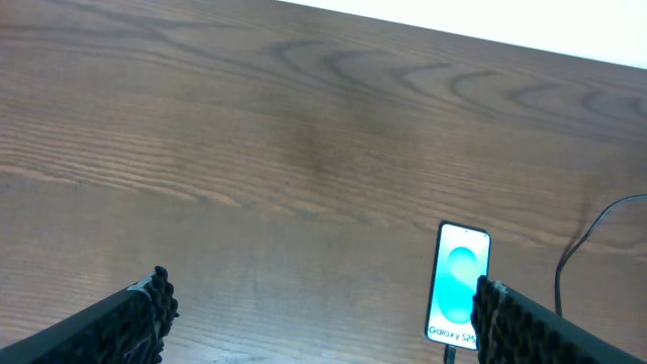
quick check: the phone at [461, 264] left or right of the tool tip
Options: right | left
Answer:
right
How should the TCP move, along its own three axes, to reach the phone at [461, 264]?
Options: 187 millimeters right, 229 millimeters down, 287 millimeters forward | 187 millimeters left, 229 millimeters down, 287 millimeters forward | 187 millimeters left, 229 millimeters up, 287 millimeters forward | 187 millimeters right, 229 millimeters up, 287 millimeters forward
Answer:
187 millimeters right, 229 millimeters down, 287 millimeters forward
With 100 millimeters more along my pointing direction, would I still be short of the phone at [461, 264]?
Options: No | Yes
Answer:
Yes
